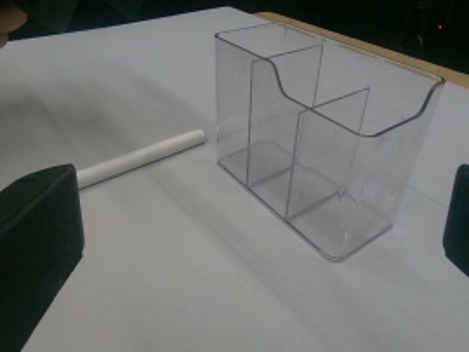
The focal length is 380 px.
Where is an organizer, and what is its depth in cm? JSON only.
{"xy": [367, 113], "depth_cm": 23.1}
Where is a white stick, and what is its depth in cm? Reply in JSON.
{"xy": [92, 174], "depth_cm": 26.9}
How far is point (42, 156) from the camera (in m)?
0.30
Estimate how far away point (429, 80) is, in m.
0.19
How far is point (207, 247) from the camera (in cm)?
22.5
